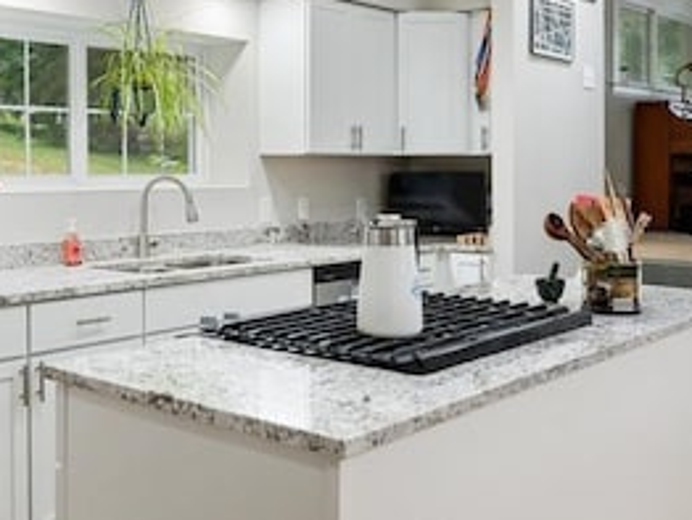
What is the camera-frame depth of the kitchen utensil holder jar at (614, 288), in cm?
243.9
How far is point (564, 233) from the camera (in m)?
2.541
